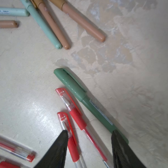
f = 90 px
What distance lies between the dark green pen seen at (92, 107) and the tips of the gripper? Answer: 1.6 in
